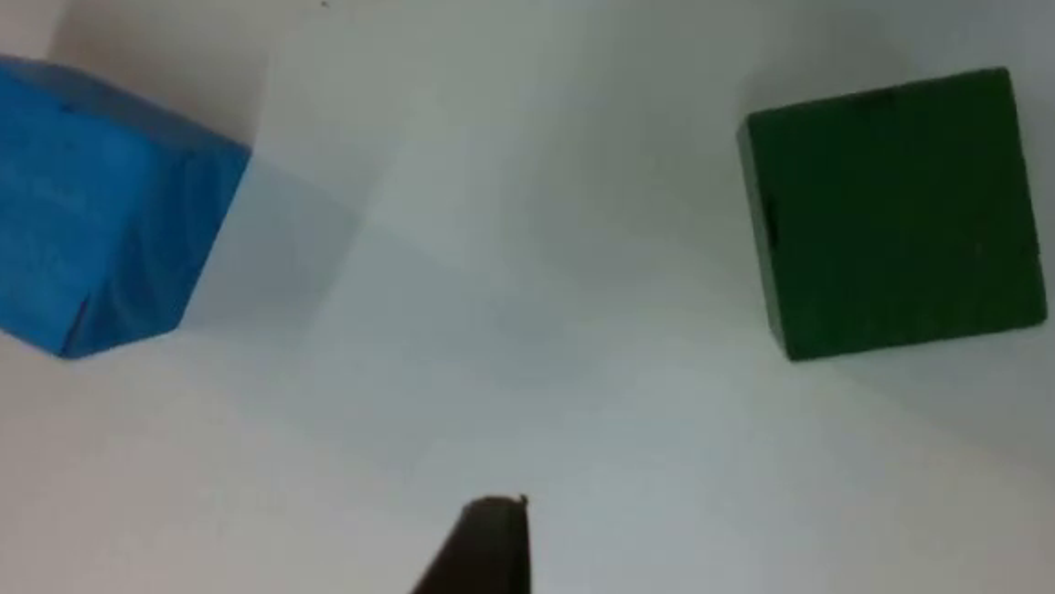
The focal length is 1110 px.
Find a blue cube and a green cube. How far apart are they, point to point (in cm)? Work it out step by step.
Blue cube: pixel (103, 207), depth ≈ 22.1 cm
Green cube: pixel (887, 211), depth ≈ 20.7 cm
Gap in the image plane ≈ 15.1 cm
Depth gap = 22.1 − 20.7 = 1.4 cm
Total distance = √(gap in the image plane² + depth gap²) = √(15.1² + 1.4²) = 15.2 cm
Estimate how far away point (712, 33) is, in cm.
25.5
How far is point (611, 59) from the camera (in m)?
0.258
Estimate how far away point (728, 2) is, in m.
0.254
